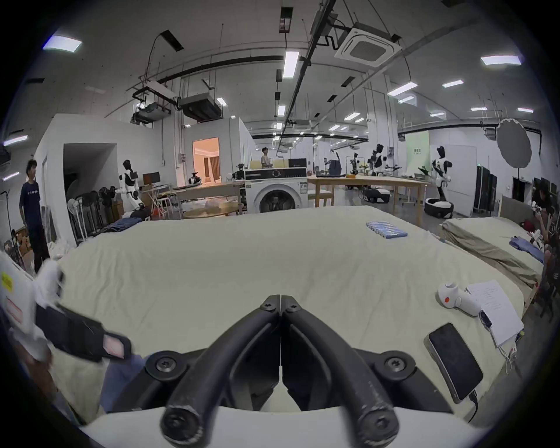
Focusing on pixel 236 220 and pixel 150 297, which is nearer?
pixel 150 297

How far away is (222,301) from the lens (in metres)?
0.330

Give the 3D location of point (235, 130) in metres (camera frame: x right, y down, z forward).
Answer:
(-1.628, -3.455, 5.353)

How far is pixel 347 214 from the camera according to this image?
0.921m

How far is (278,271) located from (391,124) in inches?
273.71

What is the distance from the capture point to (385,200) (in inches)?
143.26

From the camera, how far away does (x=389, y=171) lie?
3564 millimetres

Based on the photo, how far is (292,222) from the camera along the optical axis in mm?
817

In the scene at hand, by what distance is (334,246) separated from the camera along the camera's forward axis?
54.9cm

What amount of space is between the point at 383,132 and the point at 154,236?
681.6 centimetres

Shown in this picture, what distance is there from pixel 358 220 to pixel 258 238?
0.519 metres

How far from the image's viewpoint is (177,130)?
466.3 cm

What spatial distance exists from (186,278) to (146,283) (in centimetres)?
13.6

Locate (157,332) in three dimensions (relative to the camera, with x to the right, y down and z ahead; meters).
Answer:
(-0.245, 0.217, 0.226)

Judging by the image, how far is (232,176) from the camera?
9.163ft

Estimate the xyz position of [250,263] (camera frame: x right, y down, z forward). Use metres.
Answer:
(-0.088, 0.117, 0.478)

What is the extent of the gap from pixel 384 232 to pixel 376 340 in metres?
0.509

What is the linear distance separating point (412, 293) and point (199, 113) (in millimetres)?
6448

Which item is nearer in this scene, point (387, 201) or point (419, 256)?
point (419, 256)

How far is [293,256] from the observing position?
1.656ft

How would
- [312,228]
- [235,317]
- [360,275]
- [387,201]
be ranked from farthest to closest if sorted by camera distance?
[387,201] > [312,228] > [360,275] > [235,317]

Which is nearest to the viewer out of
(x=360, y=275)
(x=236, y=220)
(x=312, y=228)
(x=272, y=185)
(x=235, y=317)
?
(x=235, y=317)
